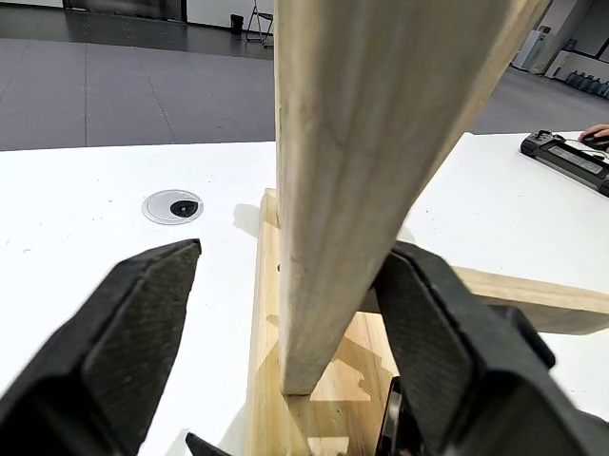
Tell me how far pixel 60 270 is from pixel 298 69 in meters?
0.268

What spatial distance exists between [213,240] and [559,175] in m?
0.738

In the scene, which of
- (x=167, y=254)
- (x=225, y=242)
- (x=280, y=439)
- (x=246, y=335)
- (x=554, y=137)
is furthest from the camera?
(x=554, y=137)

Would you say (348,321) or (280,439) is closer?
(348,321)

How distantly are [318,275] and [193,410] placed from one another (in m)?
0.157

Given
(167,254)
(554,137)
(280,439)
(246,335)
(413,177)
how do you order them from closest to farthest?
1. (413,177)
2. (167,254)
3. (280,439)
4. (246,335)
5. (554,137)

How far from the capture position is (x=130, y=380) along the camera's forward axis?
60 millimetres

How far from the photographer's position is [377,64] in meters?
0.037

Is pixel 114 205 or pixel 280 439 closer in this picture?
pixel 280 439

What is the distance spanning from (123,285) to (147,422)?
3.3 cm

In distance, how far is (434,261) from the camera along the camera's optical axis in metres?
0.071

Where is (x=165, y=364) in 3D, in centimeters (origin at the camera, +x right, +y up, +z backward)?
(-3.5, -3.3, -7.6)

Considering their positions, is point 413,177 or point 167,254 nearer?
point 413,177

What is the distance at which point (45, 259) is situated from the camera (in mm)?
231

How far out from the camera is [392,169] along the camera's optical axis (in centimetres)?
4.9

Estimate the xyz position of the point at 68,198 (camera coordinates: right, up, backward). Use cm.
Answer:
(-22.6, 3.9, -28.3)

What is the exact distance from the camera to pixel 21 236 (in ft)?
0.791

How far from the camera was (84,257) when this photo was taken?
240 mm

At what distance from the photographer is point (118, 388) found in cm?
5.7

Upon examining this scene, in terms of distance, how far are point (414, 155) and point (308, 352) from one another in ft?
0.285

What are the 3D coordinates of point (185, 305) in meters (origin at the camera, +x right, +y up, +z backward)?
(-0.035, -0.021, -0.088)

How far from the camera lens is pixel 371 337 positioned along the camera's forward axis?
20.4 centimetres

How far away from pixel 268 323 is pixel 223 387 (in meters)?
0.049
